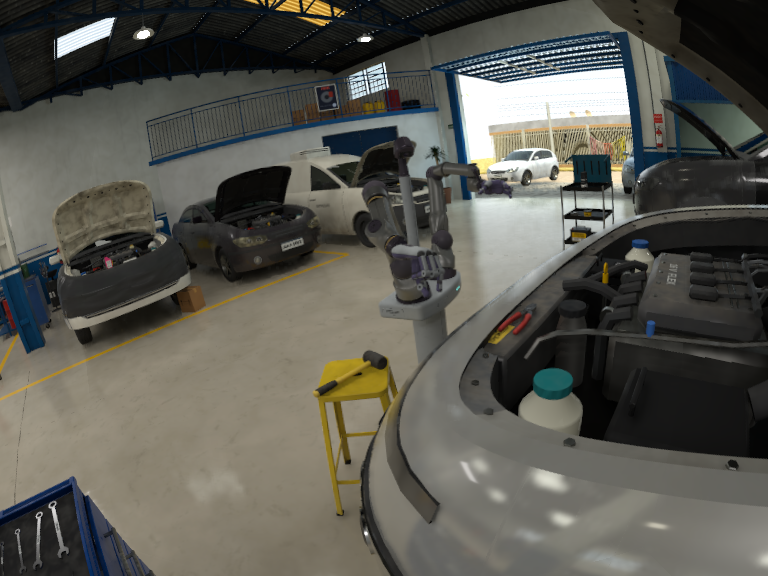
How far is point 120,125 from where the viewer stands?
8.078 m

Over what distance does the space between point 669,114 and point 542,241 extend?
516.1cm

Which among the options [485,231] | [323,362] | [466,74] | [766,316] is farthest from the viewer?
[466,74]

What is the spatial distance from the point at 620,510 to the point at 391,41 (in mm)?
13127

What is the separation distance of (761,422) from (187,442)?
276.0 cm

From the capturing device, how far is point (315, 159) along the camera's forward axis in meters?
7.360

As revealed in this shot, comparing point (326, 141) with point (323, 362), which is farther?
point (326, 141)

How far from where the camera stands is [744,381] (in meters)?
0.526

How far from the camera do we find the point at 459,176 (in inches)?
429.21

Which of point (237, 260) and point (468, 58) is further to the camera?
point (468, 58)

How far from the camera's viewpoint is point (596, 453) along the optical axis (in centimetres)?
32.5

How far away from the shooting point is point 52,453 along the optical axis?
76.83 inches

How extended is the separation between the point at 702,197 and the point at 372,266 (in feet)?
14.062

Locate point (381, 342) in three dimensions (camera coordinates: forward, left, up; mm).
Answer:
(3146, 21, -450)

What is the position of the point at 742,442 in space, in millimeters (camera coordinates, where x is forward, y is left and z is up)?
(351, -522, -225)

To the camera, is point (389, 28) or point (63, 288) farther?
point (389, 28)

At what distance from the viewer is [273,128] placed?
11563 millimetres

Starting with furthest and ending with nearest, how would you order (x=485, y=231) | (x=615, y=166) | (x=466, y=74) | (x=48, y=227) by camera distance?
(x=615, y=166) > (x=466, y=74) > (x=48, y=227) > (x=485, y=231)

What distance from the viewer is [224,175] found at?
9654 millimetres

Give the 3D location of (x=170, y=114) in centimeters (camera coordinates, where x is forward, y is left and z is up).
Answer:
(871.7, 590.4, 479.8)

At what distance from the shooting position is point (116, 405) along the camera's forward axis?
2603 mm

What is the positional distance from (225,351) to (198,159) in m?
8.107

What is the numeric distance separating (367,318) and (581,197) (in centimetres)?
800.1
